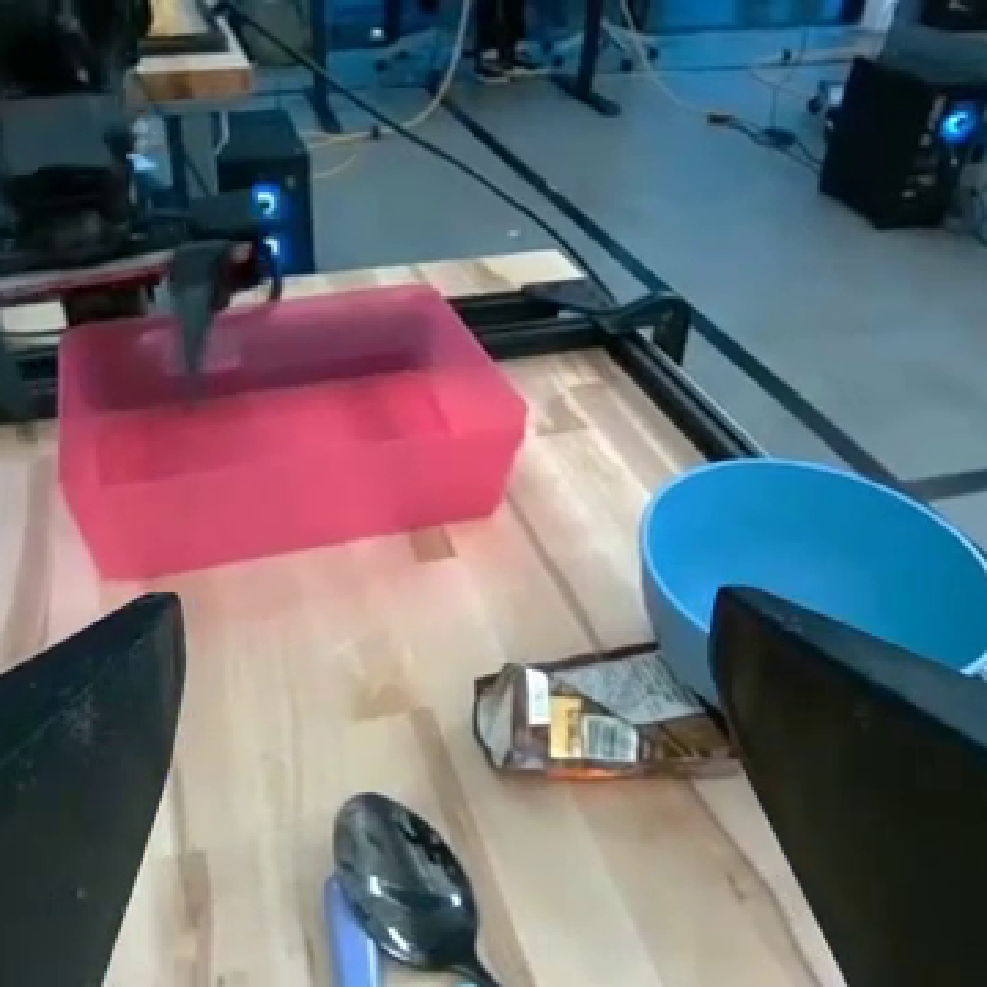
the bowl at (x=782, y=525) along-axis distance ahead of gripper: 0.319 metres.
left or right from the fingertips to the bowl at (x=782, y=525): Right.
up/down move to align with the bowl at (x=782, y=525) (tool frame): 0.121 metres down.
